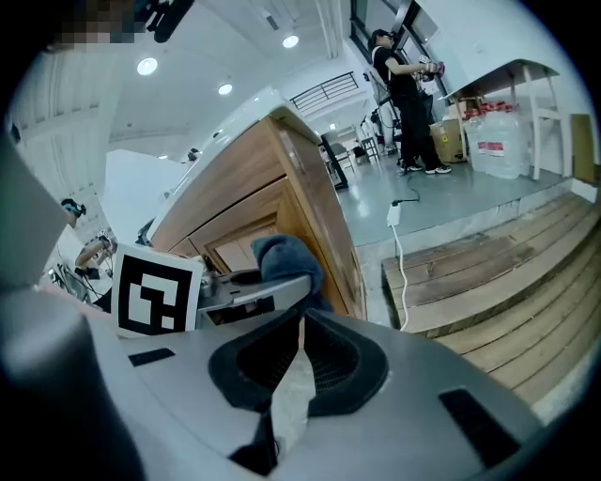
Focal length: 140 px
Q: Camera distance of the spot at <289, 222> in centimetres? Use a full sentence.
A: The depth at the spot at <289, 222> is 19.0 centimeters.
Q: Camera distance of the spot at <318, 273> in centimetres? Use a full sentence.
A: The depth at the spot at <318, 273> is 17.6 centimeters.
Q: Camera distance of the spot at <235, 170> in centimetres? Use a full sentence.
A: The depth at the spot at <235, 170> is 17.2 centimeters.
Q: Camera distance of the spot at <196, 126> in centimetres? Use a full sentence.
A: The depth at the spot at <196, 126> is 357.2 centimeters.
